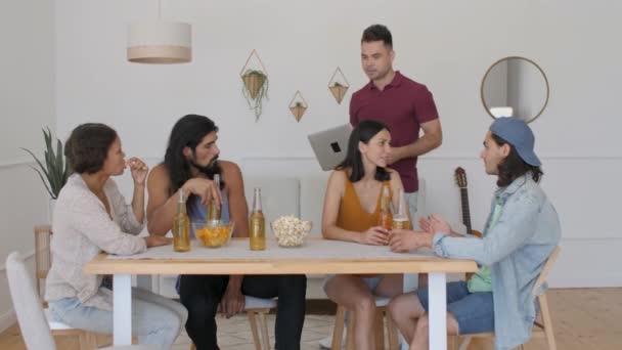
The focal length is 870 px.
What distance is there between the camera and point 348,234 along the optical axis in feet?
10.5

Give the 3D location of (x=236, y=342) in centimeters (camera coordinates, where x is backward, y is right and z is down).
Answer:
(-454, -39, 88)

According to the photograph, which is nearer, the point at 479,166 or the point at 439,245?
the point at 439,245

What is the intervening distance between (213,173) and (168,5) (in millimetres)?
2502

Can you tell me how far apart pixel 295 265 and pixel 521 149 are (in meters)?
0.89

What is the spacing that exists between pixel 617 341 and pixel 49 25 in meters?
3.96

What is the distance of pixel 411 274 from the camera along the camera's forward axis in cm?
329

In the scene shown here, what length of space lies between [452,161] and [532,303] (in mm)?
2934

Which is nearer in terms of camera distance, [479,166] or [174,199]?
[174,199]

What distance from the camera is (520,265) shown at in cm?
295

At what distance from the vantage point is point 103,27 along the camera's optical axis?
577 centimetres

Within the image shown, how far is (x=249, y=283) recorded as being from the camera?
342 centimetres

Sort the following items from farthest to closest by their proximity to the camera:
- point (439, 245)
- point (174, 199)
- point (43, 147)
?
point (43, 147), point (174, 199), point (439, 245)

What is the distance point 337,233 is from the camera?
10.8 ft

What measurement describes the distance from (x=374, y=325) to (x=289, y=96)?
257 cm

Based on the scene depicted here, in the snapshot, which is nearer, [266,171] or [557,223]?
[557,223]

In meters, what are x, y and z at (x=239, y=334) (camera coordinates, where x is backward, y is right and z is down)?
(-4.73, -0.39, 0.87)

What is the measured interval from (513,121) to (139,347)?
146 centimetres

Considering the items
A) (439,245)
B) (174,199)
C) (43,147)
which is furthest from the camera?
(43,147)

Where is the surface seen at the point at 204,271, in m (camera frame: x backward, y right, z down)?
(-2.69, -0.33, 0.30)

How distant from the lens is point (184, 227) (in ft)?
9.61

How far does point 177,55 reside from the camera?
4.83m

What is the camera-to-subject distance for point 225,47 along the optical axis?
18.9 feet
